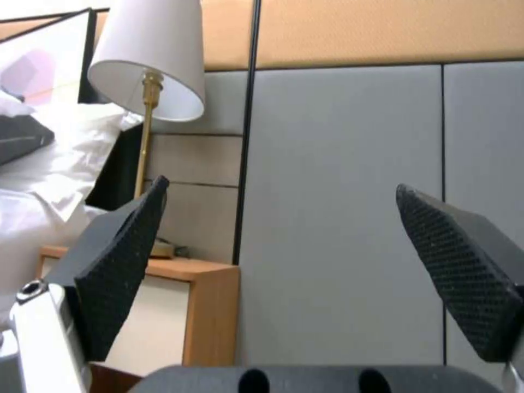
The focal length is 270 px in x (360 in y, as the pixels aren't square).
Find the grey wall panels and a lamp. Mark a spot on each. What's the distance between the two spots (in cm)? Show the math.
Grey wall panels: at (339, 207), depth ≈ 74.0 cm
Lamp: at (150, 65), depth ≈ 59.0 cm
Gap across the image ≈ 52.4 cm
Depth gap = 74.0 − 59.0 = 15.0 cm
Distance = √(gap across the image² + depth gap²) = √(52.4² + 15.0²) = 54.5 cm
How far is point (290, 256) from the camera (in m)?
0.76
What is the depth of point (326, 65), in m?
0.80
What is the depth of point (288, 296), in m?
0.74
